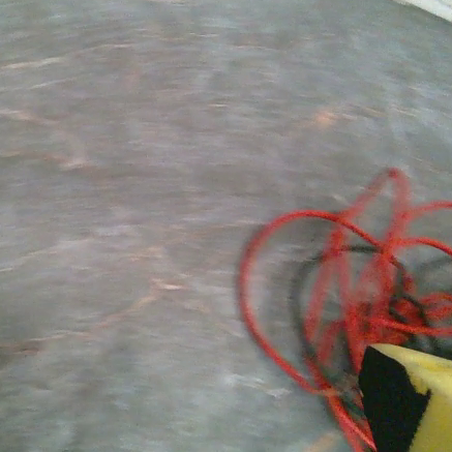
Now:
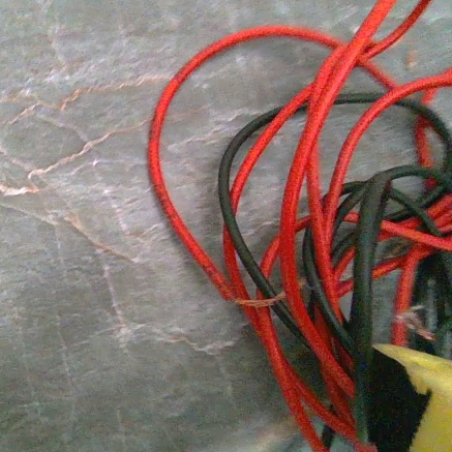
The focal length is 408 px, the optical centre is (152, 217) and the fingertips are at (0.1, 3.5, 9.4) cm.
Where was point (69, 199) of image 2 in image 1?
[199, 294]
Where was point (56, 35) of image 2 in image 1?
[194, 192]
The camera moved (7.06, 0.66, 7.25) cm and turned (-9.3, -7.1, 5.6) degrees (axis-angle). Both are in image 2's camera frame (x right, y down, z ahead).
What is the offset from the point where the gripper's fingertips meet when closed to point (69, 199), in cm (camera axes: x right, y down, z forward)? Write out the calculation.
In image 1: (199, 294)
Lens distortion: small
Corrected for the turn = (199, 294) rotated by (9.3, 7.1, -5.6) degrees = (254, 220)
Disparity in x = 254 - 69 = 185 px
Pixels from centre = 254 - 152 = 102 px
Depth = (focal length · move right - pixels from centre · move ahead) / disparity = (408 · 7.06 - 102 · 7.25) / 185 = (2880.48 - 739.5) / 185 = 2140.98 / 185 = 11.6 cm
Right of the camera = (x - centre x) · depth / focal length = (69 - 152) · 11.6 / 408 = -2.4 cm
Down from the camera = (y - centre y) · depth / focal length = (199 - 217) · 11.6 / 408 = -0.5 cm
Offset = (right, down, depth) - fingertips = (-2.4, -0.5, 11.6) - (0.1, 3.5, 9.4) = (-2.5, -4.0, 2.2) cm
Between the fingers? no
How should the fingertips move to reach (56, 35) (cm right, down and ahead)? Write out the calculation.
In image 1: (194, 192)
Lens distortion: small
Corrected for the turn = (194, 192) rotated by (9.3, 7.1, -5.6) degrees = (242, 116)
Disparity in x = 242 - 56 = 186 px
Pixels from centre = 242 - 152 = 90 px
Depth = (focal length · move right - pixels from centre · move ahead) / disparity = (408 · 7.06 - 90 · 7.25) / 186 = (2880.48 - 652.5) / 186 = 2227.98 / 186 = 12.0 cm
Right of the camera = (x - centre x) · depth / focal length = (56 - 152) · 12.0 / 408 = -2.8 cm
Down from the camera = (y - centre y) · depth / focal length = (35 - 217) · 12.0 / 408 = -5.4 cm
Offset = (right, down, depth) - fingertips = (-2.8, -5.4, 12.0) - (0.1, 3.5, 9.4) = (-2.9, -8.9, 2.6) cm
Between the fingers? no
